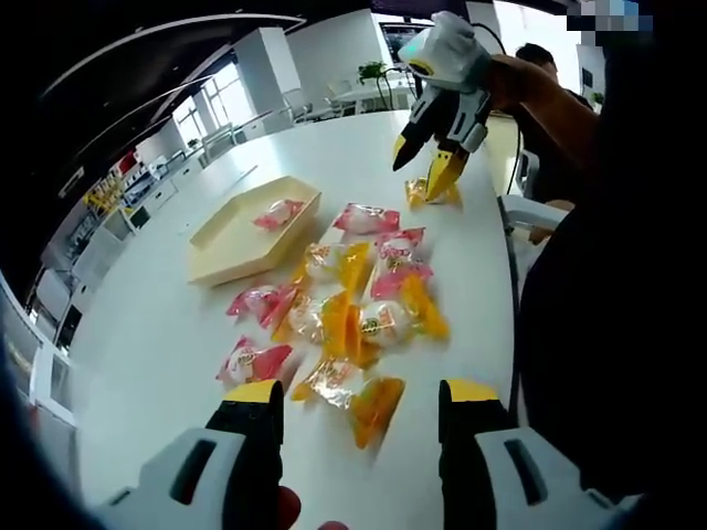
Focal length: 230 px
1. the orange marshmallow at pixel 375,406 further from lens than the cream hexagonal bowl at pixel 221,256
No.
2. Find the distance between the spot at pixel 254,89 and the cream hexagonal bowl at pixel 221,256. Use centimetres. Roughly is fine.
397
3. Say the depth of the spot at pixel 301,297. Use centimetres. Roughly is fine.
19
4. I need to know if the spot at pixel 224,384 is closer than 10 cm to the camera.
No.
